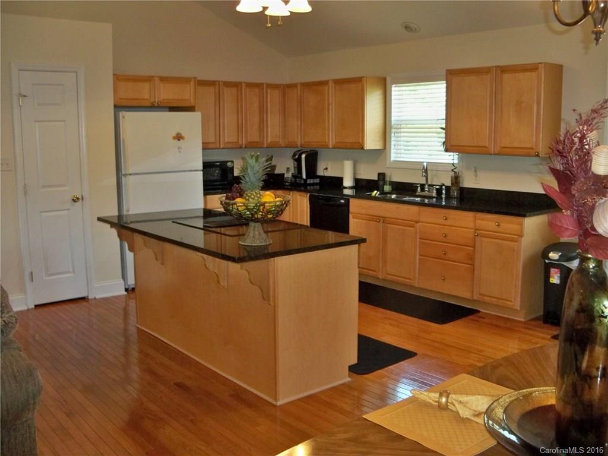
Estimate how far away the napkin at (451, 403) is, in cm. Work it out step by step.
Opposite edges: (411, 391), (494, 400)
True size ≈ 24.2 cm
Size in pixels = √((494 − 411)² + (400 − 391)²) = 83 px
Focal length ≈ 610 px
Depth = focal length × true size ÷ size in pixels = 610 × 24.2 ÷ 83 = 177.9 cm
